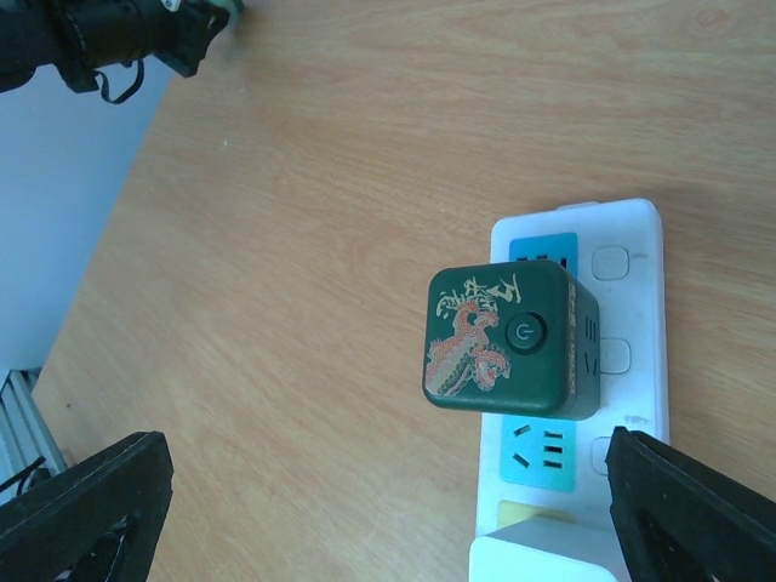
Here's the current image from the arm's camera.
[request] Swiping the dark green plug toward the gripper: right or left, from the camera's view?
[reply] Left
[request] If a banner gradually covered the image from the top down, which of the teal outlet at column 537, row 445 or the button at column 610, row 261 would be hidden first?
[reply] The button
